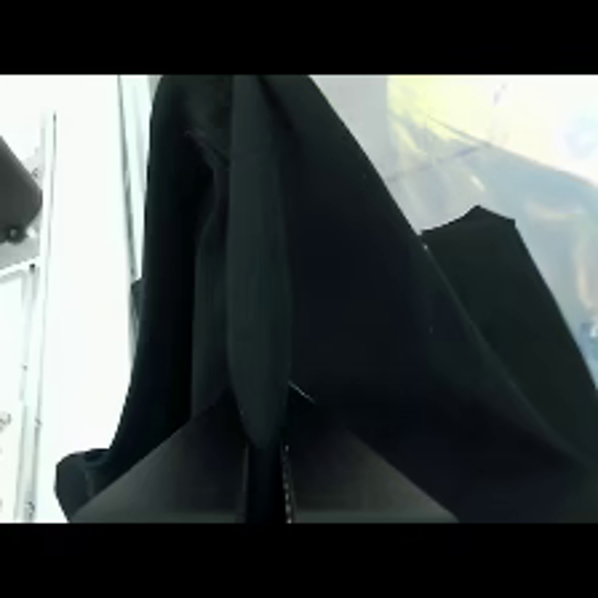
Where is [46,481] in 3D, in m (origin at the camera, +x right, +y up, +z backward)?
(-0.159, -0.112, -0.457)

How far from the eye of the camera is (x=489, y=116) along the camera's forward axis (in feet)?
1.818

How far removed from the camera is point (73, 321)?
554 millimetres

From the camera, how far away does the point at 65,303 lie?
22.50 inches

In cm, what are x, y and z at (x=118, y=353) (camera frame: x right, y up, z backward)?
(-11.8, -1.9, -51.2)

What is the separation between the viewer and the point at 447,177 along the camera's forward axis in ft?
1.756

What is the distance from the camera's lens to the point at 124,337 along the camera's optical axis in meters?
0.521

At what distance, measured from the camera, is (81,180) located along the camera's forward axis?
27.20 inches

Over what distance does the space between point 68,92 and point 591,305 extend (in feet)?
2.330

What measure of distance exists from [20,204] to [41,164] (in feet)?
0.370

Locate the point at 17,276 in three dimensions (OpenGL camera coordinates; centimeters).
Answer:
(-24.5, 5.6, -61.9)

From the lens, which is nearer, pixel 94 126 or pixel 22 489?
pixel 22 489

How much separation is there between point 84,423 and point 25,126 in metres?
0.503

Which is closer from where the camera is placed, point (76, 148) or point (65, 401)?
point (65, 401)

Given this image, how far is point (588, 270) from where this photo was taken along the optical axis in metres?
0.433

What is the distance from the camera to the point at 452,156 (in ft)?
1.803

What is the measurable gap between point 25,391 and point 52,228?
20.8cm

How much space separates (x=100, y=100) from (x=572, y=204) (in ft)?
1.917

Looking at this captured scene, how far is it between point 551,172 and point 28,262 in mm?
493

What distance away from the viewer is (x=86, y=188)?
0.677m

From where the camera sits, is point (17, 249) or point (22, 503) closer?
point (22, 503)
